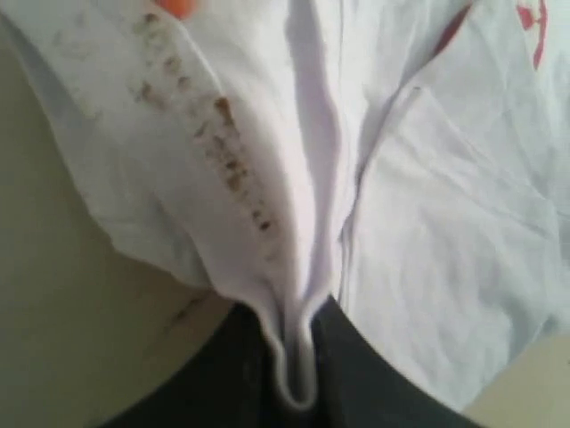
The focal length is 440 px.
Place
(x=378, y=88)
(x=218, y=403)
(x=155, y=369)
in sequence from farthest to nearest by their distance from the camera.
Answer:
(x=378, y=88)
(x=155, y=369)
(x=218, y=403)

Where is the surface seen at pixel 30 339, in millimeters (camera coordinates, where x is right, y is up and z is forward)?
(-77, -44, 135)

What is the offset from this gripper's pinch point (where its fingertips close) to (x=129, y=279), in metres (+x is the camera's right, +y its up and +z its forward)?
(-0.054, 0.003, 0.032)

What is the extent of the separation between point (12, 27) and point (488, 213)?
0.245 meters

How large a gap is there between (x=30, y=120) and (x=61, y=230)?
35 mm

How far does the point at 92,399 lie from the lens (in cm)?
14.6

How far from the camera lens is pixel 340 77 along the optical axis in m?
0.199

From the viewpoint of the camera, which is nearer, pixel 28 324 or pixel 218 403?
pixel 218 403

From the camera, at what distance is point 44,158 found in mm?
137

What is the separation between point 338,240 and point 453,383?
0.112 m

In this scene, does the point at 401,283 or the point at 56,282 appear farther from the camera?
the point at 401,283

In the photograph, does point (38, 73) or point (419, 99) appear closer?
point (38, 73)

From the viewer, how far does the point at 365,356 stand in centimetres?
8.0

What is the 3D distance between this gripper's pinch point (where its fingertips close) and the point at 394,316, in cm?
11.4

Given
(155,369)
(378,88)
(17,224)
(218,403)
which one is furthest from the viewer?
(378,88)

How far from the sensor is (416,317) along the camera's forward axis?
0.740ft

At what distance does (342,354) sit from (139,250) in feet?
0.309

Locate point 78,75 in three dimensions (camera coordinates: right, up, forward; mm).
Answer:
(-65, 38, 140)

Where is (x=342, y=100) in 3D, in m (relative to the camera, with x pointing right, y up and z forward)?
(0.027, 0.043, 0.200)

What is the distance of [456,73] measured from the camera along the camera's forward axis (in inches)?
9.65

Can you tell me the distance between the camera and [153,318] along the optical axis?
0.156 meters

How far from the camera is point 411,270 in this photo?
0.226 meters

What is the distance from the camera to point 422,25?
23.0 cm

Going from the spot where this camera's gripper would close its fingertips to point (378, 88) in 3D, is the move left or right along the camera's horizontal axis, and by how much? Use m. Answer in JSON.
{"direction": "right", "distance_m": 0.045}

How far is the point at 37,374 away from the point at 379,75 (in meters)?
0.186

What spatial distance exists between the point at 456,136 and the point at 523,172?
0.216 feet

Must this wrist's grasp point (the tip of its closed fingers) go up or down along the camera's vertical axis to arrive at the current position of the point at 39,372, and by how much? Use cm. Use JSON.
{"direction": "down", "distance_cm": 2.3}
